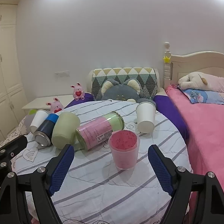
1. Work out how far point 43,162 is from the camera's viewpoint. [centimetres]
I'd say 25.2 cm.
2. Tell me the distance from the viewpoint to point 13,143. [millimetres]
Its depth is about 95 mm.
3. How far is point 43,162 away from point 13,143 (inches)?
I get 7.7 in.
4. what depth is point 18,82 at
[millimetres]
That's 1474 mm.
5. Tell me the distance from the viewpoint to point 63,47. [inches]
Somewhere near 47.3 in.
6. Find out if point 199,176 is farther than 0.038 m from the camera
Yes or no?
yes
